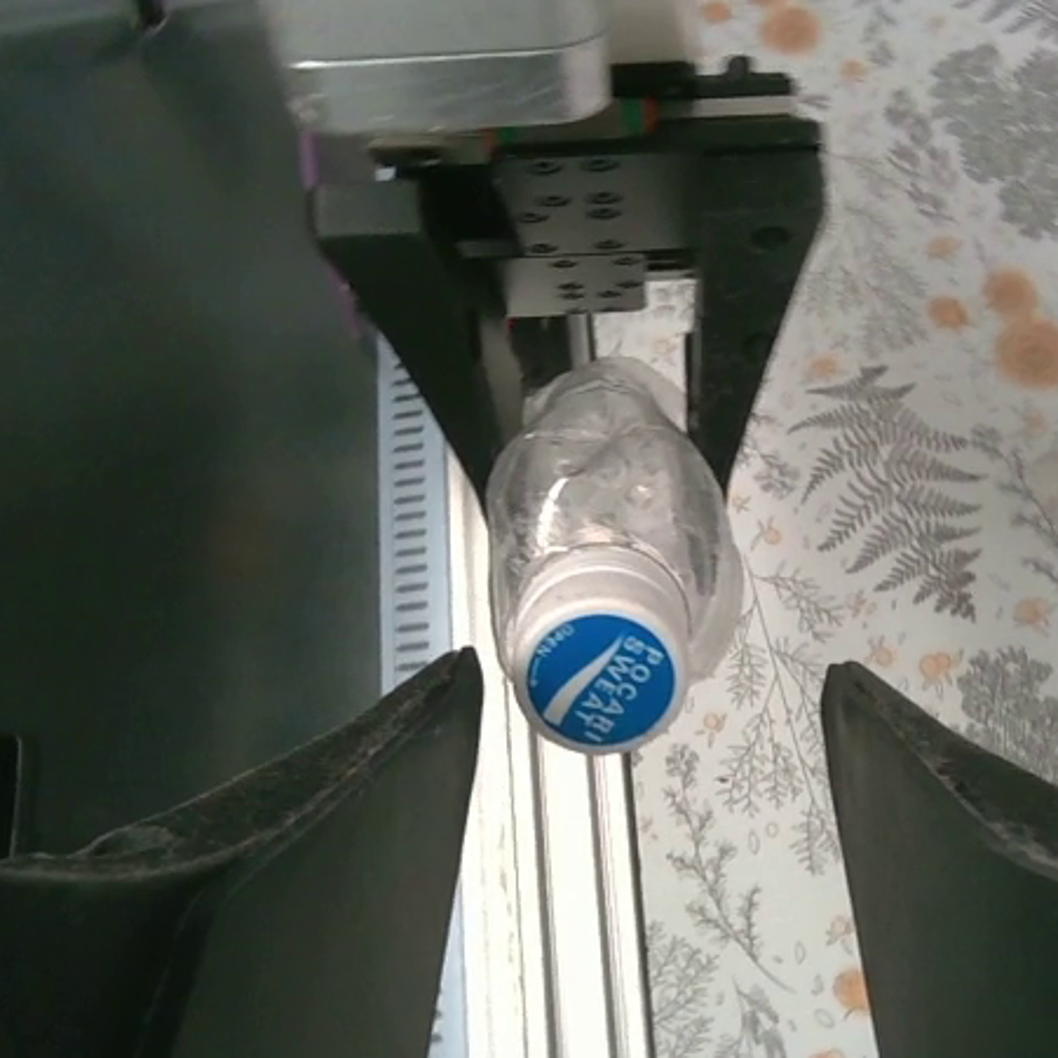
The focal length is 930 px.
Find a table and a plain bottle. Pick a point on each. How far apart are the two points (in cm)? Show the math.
Table: at (1009, 587), depth: about 49.2 cm
Plain bottle: at (601, 536), depth: about 17.7 cm
Offset across the image: about 19.9 cm
Depth offset = 49.2 - 17.7 = 31.5 cm
Distance = sqrt(offset across the image^2 + depth offset^2) = sqrt(19.9^2 + 31.5^2) = 37.3 cm
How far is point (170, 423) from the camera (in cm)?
56.9
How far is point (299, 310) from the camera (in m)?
0.586
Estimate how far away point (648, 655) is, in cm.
14.8
